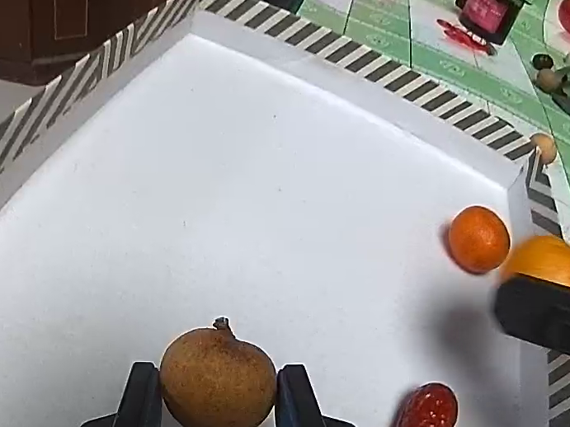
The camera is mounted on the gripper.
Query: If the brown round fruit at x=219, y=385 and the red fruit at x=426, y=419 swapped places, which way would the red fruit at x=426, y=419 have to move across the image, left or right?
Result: left
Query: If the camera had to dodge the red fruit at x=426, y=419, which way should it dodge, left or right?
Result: left
